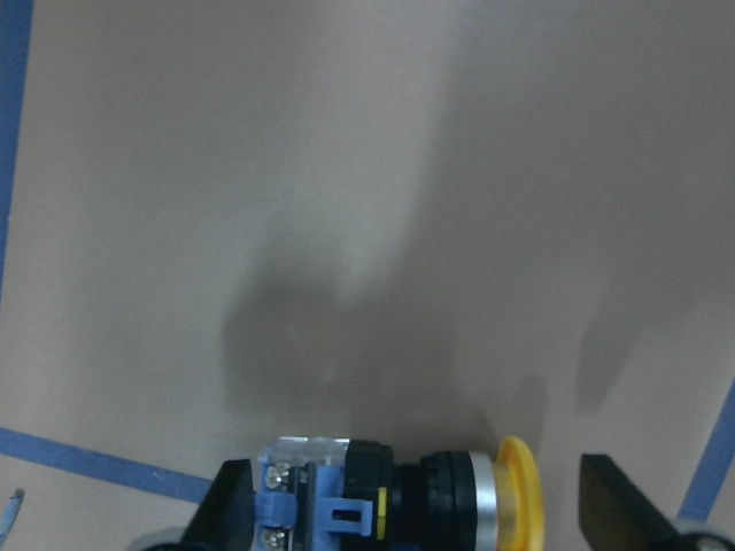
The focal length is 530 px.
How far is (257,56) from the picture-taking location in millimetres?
155

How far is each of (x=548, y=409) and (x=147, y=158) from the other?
14.8 centimetres

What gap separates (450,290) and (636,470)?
3.39 inches

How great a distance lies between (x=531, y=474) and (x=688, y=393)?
6.4 centimetres

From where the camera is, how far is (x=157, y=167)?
16.2 cm

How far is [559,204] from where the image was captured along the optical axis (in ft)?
0.523

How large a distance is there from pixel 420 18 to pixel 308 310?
92mm

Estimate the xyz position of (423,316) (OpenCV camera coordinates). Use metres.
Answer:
(0.017, 0.012, 0.167)

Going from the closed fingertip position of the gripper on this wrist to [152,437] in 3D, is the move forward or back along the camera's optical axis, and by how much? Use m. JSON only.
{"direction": "forward", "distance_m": 0.019}

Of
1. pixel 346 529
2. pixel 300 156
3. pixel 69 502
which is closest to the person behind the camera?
pixel 346 529

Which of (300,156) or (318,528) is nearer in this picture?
(318,528)

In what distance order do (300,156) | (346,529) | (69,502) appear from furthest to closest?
(69,502)
(300,156)
(346,529)

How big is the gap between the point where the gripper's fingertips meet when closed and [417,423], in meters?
0.017

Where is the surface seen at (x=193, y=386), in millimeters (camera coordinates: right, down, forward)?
(-58, 36, 175)

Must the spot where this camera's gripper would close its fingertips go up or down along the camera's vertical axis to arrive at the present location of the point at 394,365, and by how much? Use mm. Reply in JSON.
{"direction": "up", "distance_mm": 29}

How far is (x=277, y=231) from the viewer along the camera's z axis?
16.4 cm

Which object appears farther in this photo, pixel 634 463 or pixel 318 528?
pixel 634 463

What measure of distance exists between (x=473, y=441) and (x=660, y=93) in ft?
0.392

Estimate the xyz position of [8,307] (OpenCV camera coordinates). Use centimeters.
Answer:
(-11.8, 1.0, 17.3)

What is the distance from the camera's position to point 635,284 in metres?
0.163

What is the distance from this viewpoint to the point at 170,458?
18.0 cm

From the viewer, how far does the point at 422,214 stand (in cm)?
16.2

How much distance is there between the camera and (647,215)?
15.9 centimetres

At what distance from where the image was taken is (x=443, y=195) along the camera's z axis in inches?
6.31

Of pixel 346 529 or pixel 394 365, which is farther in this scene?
pixel 394 365

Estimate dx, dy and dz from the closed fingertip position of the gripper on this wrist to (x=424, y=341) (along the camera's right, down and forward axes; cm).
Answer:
(0.5, -3.7, 0.9)

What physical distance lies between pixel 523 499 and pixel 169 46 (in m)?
0.163
